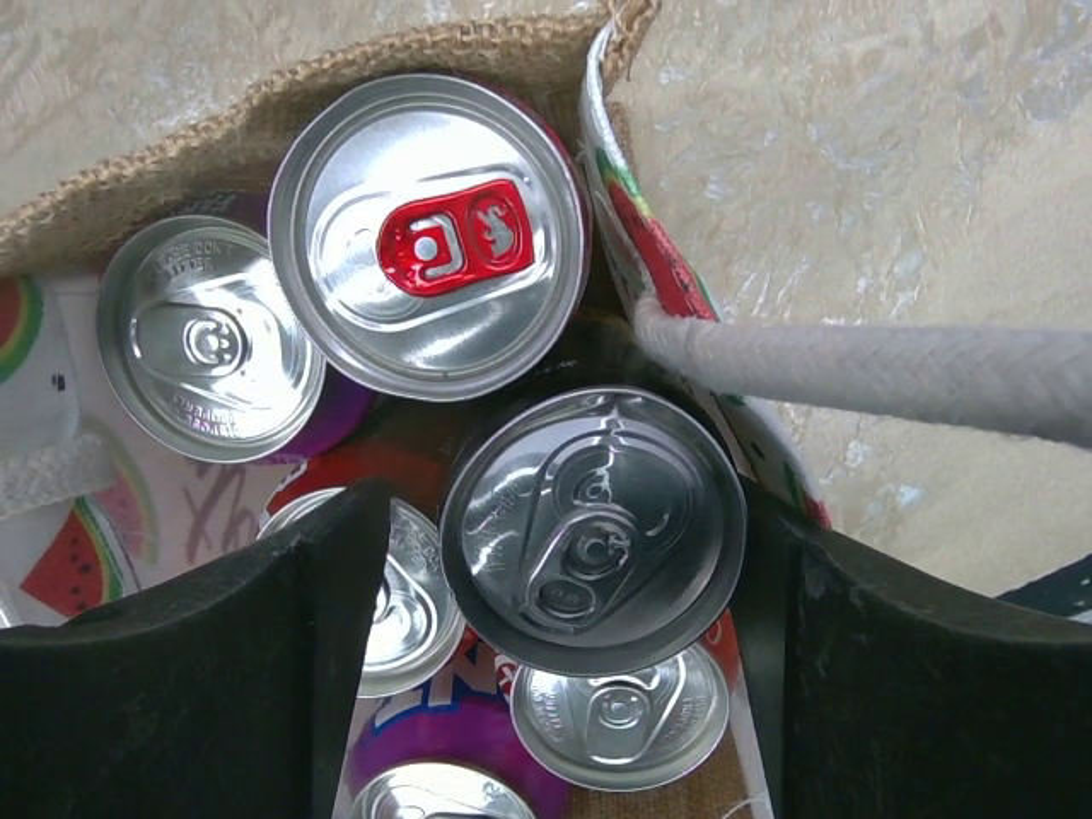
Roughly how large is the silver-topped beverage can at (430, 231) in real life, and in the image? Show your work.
Actual size ≈ 5.2 cm
Opposite edges: (342, 99), (524, 373)
Size in the image = √((524 - 342)² + (373 - 99)²) = 329 px
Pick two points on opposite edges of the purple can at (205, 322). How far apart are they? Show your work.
Actual size ≈ 5.6 cm
Opposite edges: (151, 223), (282, 461)
Size in the image = √((282 - 151)² + (461 - 223)²) = 272 px
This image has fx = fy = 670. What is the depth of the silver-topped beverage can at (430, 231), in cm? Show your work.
Distance = focal length × actual size / size in the image = 670 × 5.2 / 329 = 10.6 cm
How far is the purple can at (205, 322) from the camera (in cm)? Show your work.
Distance = focal length × actual size / size in the image = 670 × 5.6 / 272 = 13.8 cm
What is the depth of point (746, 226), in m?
0.24
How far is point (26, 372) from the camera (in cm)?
12.8
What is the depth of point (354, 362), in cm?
11.6
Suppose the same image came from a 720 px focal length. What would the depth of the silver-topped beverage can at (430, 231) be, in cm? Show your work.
Distance = focal length × actual size / size in the image = 720 × 5.2 / 329 = 11.4 cm
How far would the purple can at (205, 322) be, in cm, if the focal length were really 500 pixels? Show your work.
Distance = focal length × actual size / size in the image = 500 × 5.6 / 272 = 10.3 cm
